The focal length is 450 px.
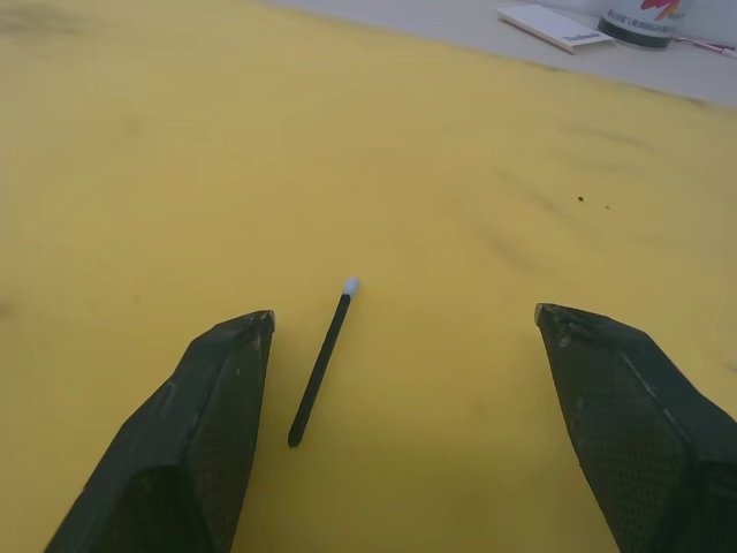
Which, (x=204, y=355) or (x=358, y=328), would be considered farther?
(x=358, y=328)

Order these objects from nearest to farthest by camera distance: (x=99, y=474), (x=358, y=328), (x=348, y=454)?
(x=99, y=474) → (x=348, y=454) → (x=358, y=328)

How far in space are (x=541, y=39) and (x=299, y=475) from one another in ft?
1.45

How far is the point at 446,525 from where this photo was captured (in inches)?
3.50

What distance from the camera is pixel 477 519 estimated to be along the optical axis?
0.09 meters

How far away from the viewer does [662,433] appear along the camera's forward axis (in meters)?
0.06

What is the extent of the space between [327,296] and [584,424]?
0.07m

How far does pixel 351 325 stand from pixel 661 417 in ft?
0.25

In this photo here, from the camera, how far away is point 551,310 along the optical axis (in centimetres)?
9.9

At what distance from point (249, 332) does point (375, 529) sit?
0.04 metres

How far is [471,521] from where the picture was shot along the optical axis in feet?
0.29

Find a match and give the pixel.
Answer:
[321, 366]

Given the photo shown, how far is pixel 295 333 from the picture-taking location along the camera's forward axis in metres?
0.12

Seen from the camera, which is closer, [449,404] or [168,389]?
[168,389]

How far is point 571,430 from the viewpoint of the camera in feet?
0.28

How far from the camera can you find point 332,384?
0.11 metres

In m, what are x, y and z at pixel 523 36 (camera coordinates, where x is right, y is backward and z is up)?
(0.142, -0.407, 0.212)

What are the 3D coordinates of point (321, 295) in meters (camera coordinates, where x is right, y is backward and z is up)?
(-0.012, -0.130, -0.007)
